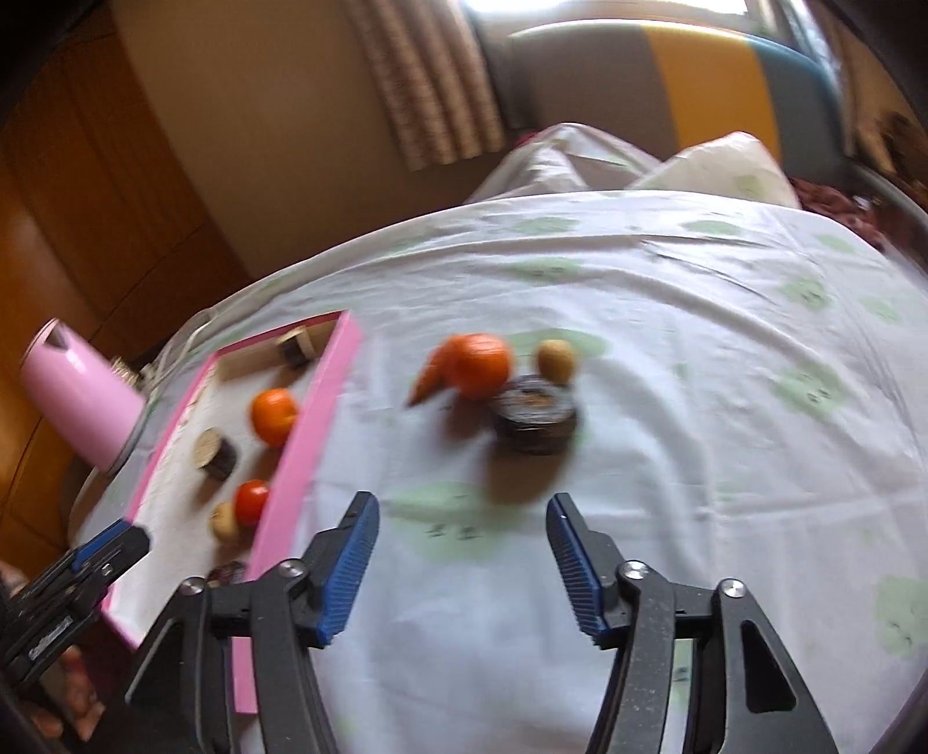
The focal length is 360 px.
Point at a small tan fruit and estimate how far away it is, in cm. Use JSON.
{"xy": [555, 359], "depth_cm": 19.0}
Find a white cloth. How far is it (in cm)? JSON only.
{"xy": [667, 325], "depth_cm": 20.4}
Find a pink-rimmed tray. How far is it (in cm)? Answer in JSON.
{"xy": [301, 458], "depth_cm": 20.0}
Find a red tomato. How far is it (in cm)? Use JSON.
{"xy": [252, 501], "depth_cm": 17.9}
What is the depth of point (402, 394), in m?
0.23
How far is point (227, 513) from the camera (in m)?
0.18
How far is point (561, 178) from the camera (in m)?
0.47
